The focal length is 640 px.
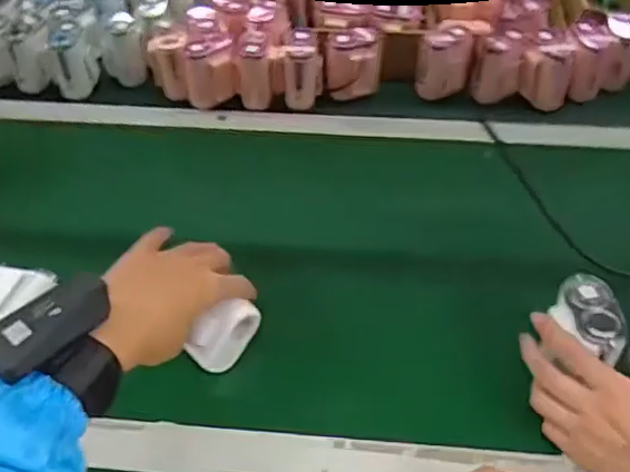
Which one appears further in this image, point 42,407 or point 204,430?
point 204,430

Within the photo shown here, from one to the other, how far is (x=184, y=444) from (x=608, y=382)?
325mm

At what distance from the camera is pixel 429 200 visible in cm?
70.5

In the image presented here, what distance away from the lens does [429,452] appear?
501 millimetres

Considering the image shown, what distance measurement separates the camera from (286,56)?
2.641 feet

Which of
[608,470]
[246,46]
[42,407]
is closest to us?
[42,407]

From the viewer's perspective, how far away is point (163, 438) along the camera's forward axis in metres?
0.51

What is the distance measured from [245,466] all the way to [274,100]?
0.52 metres

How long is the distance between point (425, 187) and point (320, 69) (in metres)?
0.23

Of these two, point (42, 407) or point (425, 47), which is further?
point (425, 47)

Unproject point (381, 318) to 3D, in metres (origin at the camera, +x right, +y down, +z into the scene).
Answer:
(0.071, 0.089, 0.685)

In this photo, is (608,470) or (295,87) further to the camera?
(295,87)

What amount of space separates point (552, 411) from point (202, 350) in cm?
28.8

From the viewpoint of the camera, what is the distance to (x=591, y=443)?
0.48 metres

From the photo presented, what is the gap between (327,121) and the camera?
0.80m

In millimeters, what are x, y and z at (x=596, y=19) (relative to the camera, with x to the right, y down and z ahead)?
(367, -283, 838)

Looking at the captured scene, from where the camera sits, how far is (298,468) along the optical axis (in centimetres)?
49.2

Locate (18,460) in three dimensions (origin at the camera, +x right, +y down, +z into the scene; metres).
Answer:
(-0.148, 0.112, 0.321)

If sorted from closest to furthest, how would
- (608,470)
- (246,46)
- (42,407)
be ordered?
(42,407) < (608,470) < (246,46)

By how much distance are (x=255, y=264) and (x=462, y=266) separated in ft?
0.74

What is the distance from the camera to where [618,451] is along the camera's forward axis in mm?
467

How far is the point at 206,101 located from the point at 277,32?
0.444 feet

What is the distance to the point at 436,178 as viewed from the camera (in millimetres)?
710
